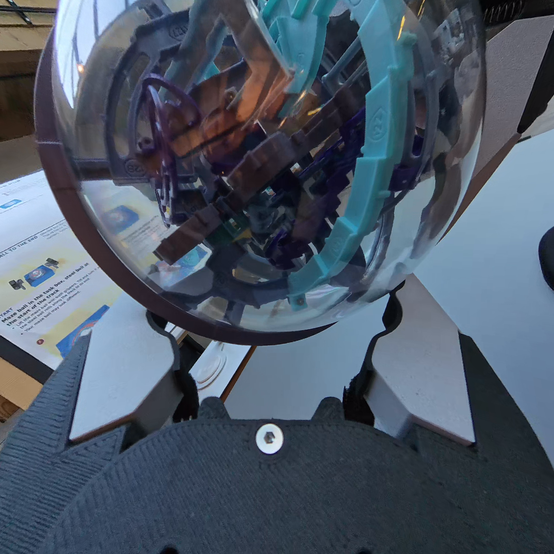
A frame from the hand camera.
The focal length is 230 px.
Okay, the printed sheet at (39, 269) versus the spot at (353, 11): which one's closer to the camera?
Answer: The spot at (353, 11)
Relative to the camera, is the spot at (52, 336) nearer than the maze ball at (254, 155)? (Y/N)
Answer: N
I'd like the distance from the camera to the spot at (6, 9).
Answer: Around 217.4 cm
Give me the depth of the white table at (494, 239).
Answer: Around 30.8 cm
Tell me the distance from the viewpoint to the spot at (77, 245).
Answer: Around 36.0 cm
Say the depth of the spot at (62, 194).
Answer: Around 7.0 cm
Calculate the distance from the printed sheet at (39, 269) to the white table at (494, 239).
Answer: Around 62.4 cm
